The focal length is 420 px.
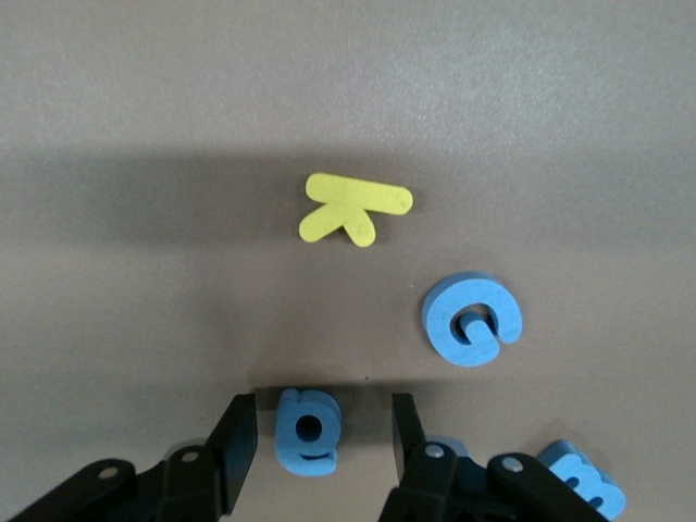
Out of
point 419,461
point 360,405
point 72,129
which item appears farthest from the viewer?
point 360,405

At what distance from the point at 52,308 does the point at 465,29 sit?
0.548 feet

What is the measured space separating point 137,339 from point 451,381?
116 mm

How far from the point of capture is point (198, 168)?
136 millimetres

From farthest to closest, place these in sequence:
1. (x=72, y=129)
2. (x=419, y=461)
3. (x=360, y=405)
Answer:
(x=360, y=405), (x=72, y=129), (x=419, y=461)

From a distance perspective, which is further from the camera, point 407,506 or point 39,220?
point 39,220

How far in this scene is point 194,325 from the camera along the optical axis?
151mm

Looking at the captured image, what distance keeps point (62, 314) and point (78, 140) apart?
0.062 m

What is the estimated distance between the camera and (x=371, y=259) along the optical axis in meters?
0.144

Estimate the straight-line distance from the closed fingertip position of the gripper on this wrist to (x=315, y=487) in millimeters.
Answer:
32

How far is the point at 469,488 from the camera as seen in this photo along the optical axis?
0.347 feet

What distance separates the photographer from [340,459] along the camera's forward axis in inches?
6.50

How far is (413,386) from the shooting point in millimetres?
156

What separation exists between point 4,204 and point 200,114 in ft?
0.244

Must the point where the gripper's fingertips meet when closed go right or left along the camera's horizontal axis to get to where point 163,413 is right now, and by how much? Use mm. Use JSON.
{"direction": "left", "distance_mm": 61}

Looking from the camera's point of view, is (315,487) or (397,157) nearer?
(397,157)

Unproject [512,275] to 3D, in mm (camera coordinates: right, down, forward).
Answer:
(56, 4, 145)

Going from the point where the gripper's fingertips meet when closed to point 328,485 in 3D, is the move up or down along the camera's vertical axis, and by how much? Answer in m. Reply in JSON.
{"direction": "down", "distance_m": 0.030}

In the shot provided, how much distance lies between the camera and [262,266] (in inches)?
5.69

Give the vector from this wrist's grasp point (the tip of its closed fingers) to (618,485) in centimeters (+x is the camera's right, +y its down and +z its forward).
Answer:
(11.8, 3.0, 0.3)

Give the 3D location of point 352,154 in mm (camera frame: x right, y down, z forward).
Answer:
(1, -34, 135)

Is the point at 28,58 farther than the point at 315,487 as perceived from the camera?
No

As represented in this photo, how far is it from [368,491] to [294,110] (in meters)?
0.147

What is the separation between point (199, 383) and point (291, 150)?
0.302 ft

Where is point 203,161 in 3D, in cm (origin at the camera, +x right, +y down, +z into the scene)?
(-4.7, -3.3, 13.5)

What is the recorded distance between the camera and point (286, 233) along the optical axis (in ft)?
0.464

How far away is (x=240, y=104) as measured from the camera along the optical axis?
131 mm
